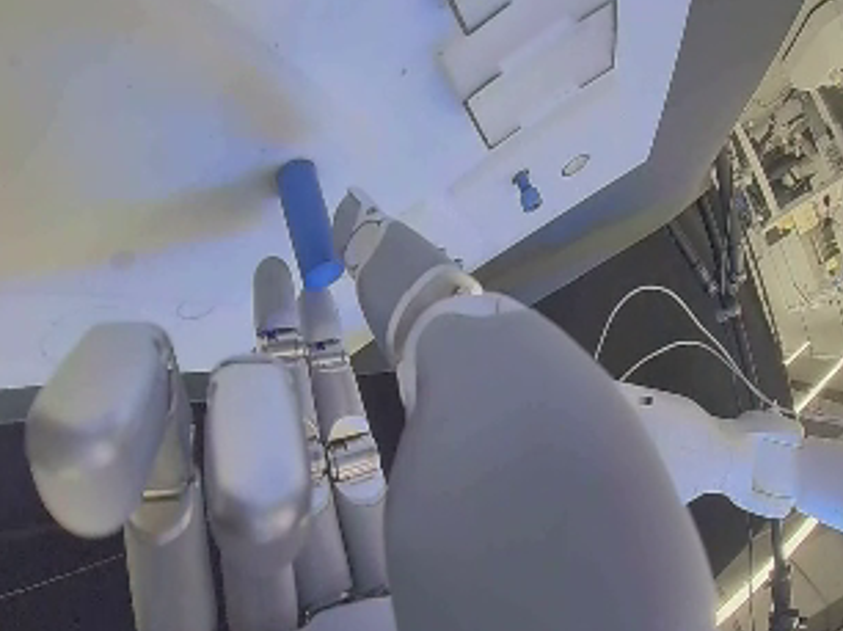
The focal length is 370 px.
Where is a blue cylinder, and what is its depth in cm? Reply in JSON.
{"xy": [301, 197], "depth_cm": 12.5}
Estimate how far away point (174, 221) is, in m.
0.133
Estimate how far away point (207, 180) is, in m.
0.125
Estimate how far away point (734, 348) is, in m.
0.590
